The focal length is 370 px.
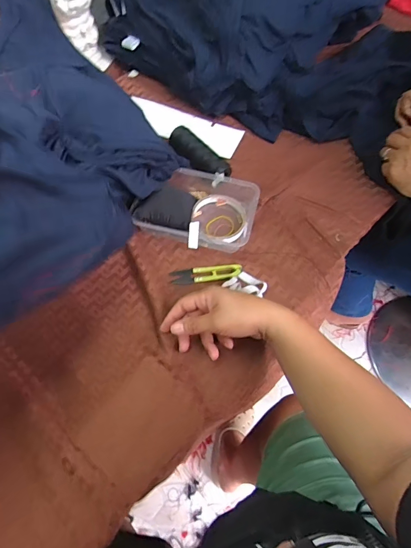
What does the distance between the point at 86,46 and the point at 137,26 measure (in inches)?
4.36

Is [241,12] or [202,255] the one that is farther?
[241,12]

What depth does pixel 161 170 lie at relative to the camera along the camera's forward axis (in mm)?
531

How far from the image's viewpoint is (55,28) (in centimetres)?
59.3

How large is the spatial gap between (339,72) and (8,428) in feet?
2.514

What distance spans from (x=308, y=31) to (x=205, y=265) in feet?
1.506

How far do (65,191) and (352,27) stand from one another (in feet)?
2.486

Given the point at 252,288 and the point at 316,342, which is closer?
the point at 316,342

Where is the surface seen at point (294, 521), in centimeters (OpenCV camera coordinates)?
(9.3, 25.9, 38.3)

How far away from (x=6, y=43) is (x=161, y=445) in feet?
2.012

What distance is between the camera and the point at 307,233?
1.796ft

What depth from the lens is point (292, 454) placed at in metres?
0.510

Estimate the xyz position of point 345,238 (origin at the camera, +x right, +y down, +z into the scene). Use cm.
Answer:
(21.2, -5.3, 55.1)

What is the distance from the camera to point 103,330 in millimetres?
464

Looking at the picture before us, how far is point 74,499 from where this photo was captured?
14.05 inches

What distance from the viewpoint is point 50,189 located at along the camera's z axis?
1.240ft

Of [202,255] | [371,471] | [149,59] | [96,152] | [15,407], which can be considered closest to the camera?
[371,471]

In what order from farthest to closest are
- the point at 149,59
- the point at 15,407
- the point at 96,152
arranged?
the point at 149,59 > the point at 96,152 > the point at 15,407

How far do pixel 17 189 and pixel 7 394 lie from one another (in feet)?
0.743

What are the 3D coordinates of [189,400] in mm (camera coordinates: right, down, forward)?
(-18, 144, 416)

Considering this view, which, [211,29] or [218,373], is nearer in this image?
[218,373]

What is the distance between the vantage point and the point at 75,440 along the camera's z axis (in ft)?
1.264

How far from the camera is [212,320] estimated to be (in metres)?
0.411
